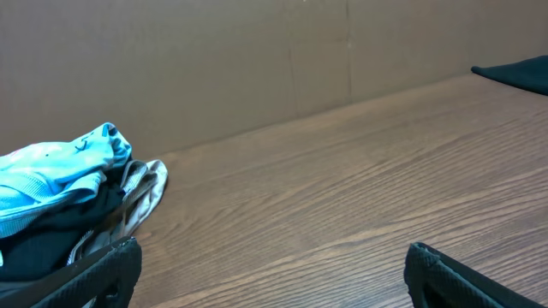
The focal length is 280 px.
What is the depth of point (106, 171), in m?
0.360
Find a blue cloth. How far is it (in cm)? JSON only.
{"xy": [52, 175], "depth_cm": 28.7}
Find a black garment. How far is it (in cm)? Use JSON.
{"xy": [35, 249], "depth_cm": 25.2}
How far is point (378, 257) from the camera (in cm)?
29.1
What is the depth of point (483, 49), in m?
0.739
